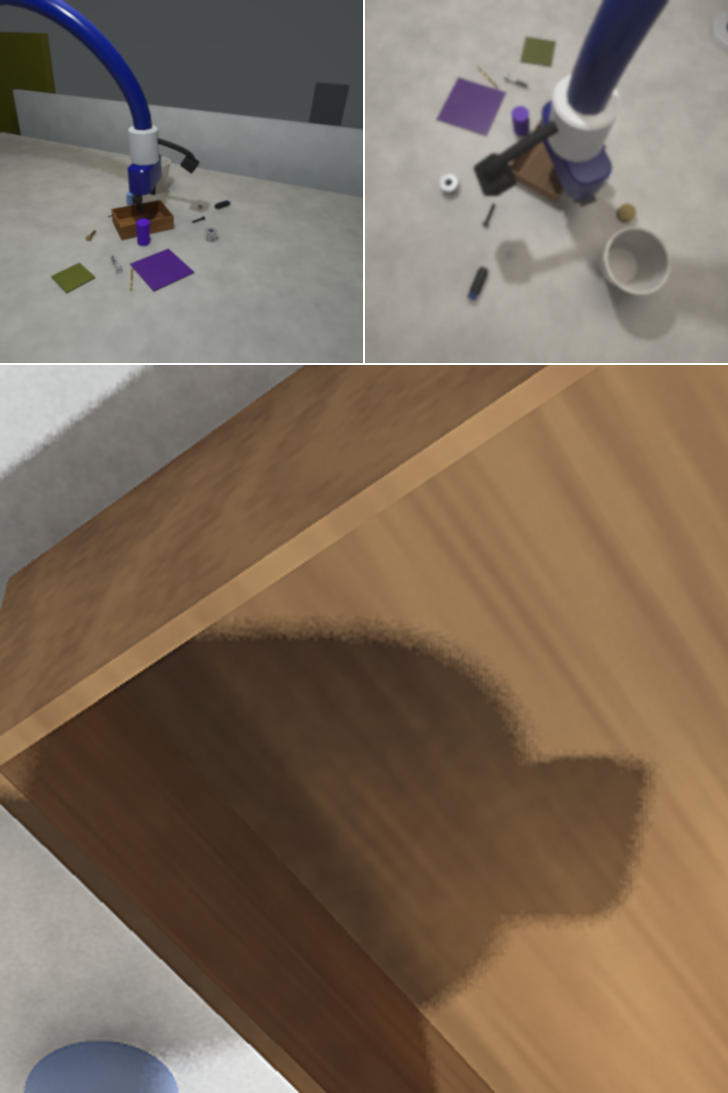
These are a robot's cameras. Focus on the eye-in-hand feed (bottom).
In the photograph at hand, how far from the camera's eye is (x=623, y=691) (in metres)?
0.162

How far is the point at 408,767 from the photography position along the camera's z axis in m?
0.165

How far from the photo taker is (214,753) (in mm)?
162

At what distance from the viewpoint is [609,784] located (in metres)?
0.169

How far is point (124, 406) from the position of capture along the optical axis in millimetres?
142

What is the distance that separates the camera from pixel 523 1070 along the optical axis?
19.3 cm

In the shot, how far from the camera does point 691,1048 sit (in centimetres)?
19.3

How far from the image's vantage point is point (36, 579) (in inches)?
5.70
